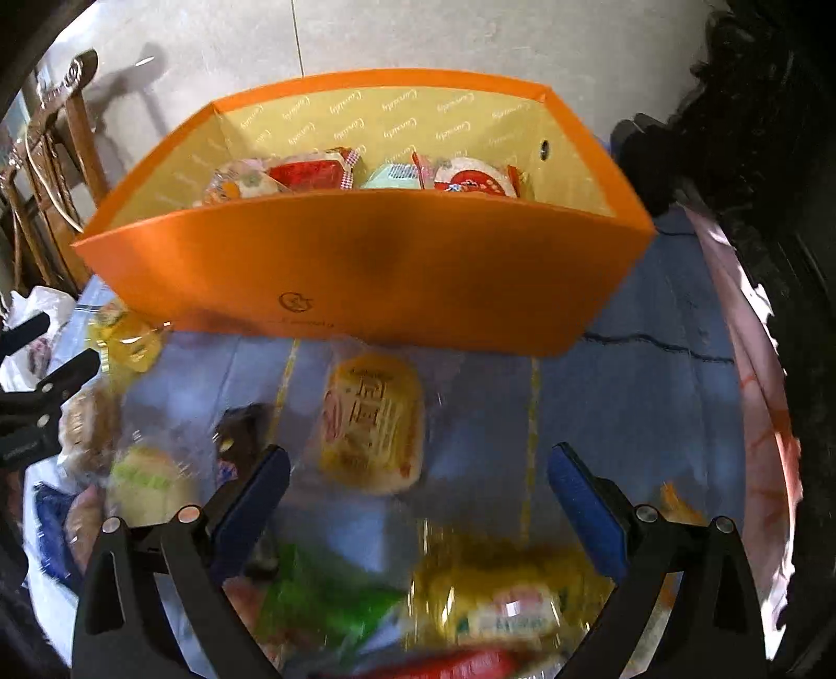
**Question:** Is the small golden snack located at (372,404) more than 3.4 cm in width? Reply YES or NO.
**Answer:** YES

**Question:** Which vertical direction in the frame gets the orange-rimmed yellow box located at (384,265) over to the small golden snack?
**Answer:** down

